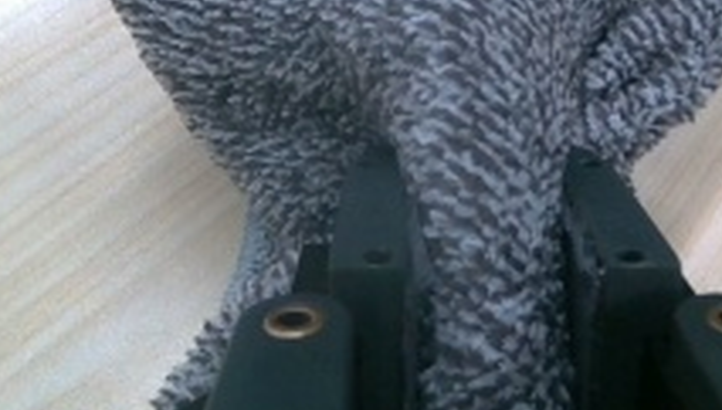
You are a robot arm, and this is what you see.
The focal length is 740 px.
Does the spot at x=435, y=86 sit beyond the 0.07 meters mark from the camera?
Yes
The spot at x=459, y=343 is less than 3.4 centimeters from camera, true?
No
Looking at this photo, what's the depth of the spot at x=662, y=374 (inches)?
2.9 inches
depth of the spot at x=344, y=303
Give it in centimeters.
7.4 centimeters
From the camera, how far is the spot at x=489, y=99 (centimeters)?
8.9 centimeters
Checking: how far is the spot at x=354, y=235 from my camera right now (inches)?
3.1 inches
